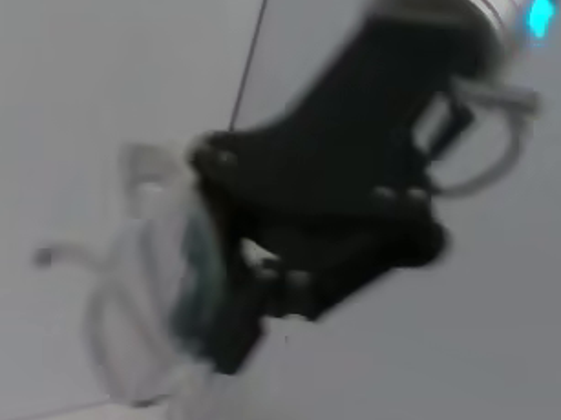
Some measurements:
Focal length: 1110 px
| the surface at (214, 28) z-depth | 93.1 cm. |
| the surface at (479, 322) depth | 94.3 cm. |
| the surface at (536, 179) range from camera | 93.0 cm. |
